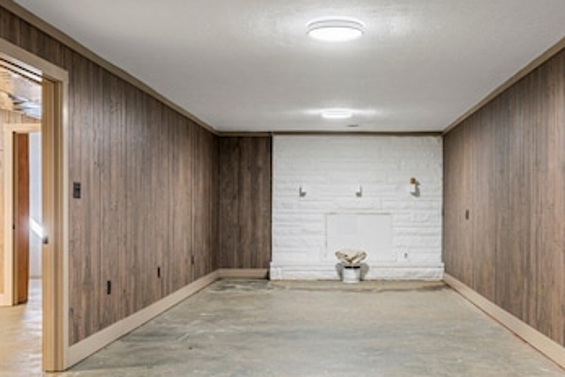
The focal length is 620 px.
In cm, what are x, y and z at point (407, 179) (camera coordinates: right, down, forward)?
(198, -14, 958)

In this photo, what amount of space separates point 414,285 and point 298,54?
505 cm

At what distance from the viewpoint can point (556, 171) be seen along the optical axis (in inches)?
174

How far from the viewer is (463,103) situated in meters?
6.82

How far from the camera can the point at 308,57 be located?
4.83 metres

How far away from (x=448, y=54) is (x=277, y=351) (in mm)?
2620

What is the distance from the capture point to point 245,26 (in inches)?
157

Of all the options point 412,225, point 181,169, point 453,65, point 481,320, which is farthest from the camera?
point 412,225

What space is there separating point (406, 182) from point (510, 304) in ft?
13.8

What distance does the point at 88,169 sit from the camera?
4763 mm

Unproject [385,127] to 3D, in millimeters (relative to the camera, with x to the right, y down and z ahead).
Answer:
(1517, -895, 9018)

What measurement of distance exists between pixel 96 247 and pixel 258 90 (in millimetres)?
2306

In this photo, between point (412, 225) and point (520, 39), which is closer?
point (520, 39)

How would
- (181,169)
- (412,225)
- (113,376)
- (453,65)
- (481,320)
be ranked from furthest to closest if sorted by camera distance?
1. (412,225)
2. (181,169)
3. (481,320)
4. (453,65)
5. (113,376)

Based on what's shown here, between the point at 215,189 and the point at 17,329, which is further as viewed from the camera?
the point at 215,189

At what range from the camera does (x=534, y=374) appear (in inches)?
155

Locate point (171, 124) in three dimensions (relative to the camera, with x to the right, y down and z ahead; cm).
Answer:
(-124, -72, 717)

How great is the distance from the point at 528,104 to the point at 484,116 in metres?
1.68

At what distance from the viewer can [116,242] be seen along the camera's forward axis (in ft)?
17.4

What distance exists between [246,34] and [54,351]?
249 centimetres

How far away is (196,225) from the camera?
328 inches

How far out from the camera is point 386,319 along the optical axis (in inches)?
238
